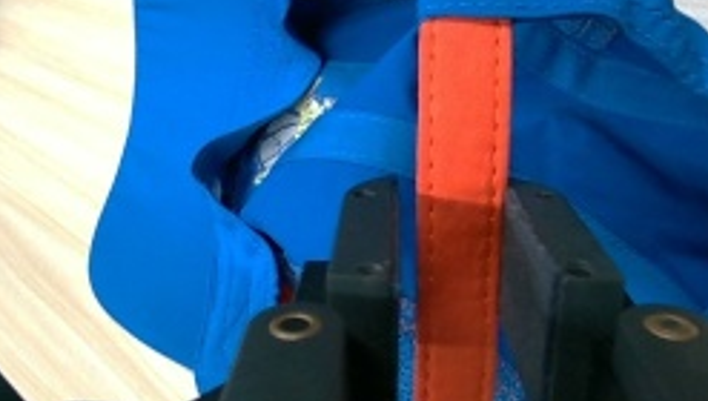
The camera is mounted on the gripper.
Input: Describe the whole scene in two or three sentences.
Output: A blue fabric cap with an orange strap lies on a pale surface with a wood-grain look. Dark gripper fingers reach in from the bottom of the view, on either side of the strap.
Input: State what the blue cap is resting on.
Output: The blue cap is on a light surface with a wood-grain look.
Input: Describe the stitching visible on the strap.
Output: Dashed lines along both long edges
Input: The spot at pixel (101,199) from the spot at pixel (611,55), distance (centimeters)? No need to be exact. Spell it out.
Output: Twenty-four centimetres.
